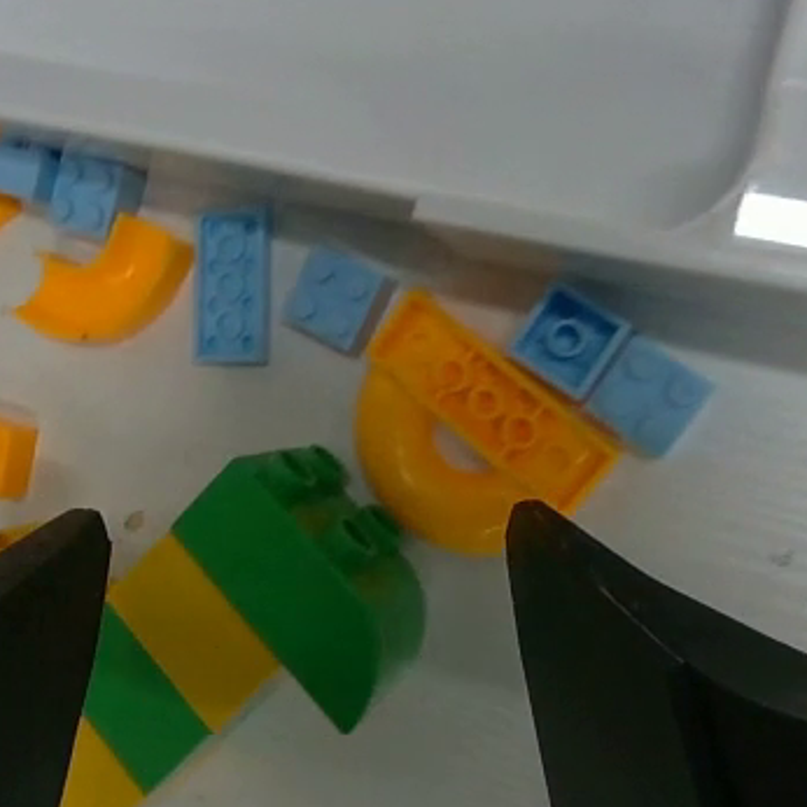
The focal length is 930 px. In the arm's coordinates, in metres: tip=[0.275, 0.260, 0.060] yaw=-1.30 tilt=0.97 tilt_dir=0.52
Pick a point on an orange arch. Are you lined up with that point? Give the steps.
Orange arch: at (451, 474)
Where the gripper would land if lowered straight down: (335, 518)
Gap right in the picture ≈ 0.015 m
Gap up in the picture ≈ 0.007 m
Picture right, in the arm's axes = (cos(yaw), sin(yaw)) = (cos(-1.30), sin(-1.30)) = (0.267, -0.964)
Picture up, in the arm's axes = (-sin(yaw), cos(yaw)) = (0.964, 0.267)
Move = gap right * picture right + gap up * picture up = 0.015 * (0.267, -0.964) + 0.007 * (0.964, 0.267) = (0.011, -0.013) m
New position = tip + move = (0.275, 0.260) + (0.011, -0.013) = (0.286, 0.247) m
Distance to move = sqrt(0.011^2 + (-0.013)^2) = 0.017 m
Lined up (within 0.02 m)? 0.017 < 0.02, so yes
